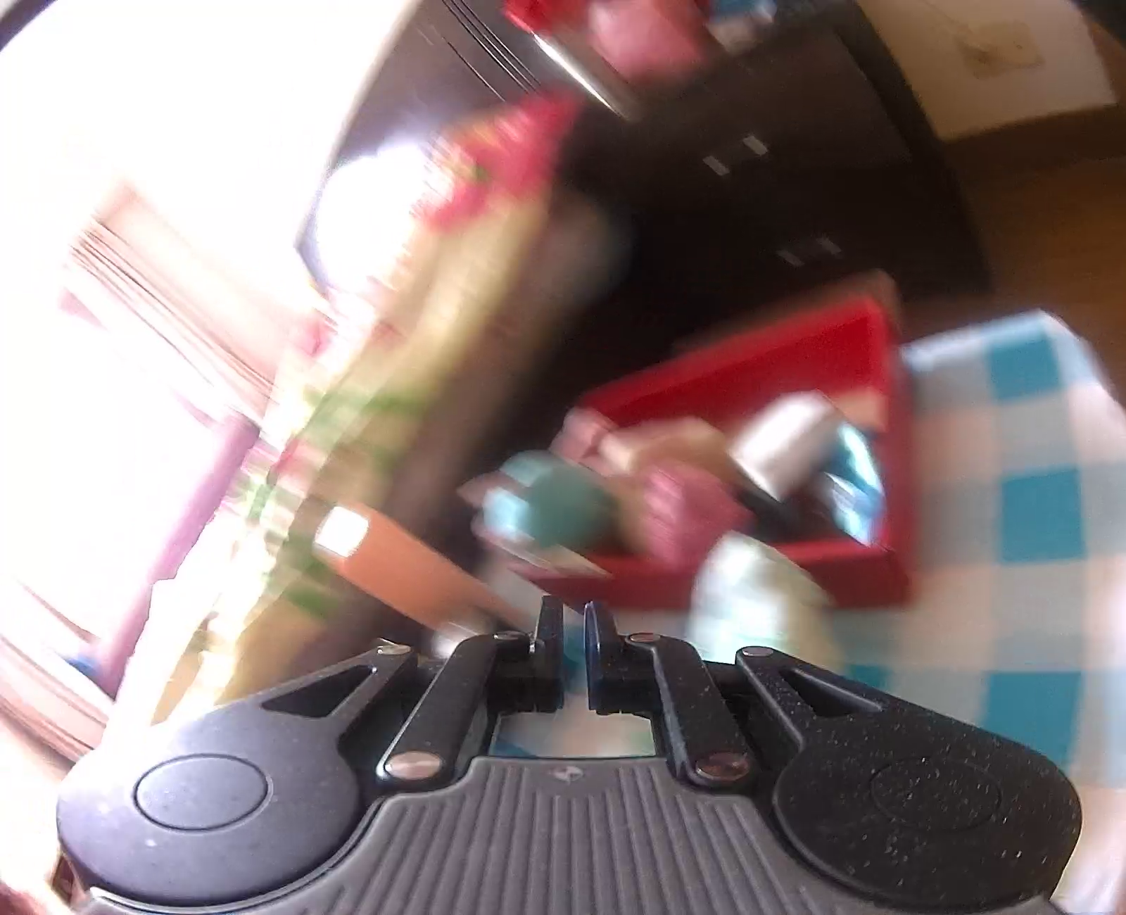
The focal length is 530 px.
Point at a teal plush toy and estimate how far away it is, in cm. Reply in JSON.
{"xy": [557, 503], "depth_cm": 36.0}
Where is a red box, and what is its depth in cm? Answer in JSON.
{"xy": [842, 348], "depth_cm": 31.7}
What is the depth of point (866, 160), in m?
0.497
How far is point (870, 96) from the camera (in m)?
0.417
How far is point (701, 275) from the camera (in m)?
0.816
